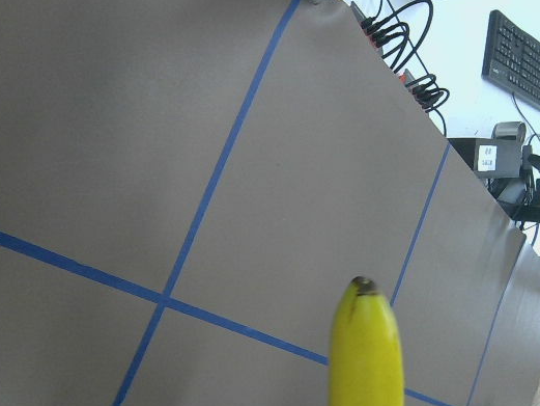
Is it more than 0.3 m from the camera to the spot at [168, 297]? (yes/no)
yes
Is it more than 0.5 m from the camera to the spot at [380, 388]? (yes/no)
no
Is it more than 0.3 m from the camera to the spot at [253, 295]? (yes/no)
yes
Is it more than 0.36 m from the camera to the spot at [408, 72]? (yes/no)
yes
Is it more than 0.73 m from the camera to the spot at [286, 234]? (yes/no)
no
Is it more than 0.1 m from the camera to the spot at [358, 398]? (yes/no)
yes
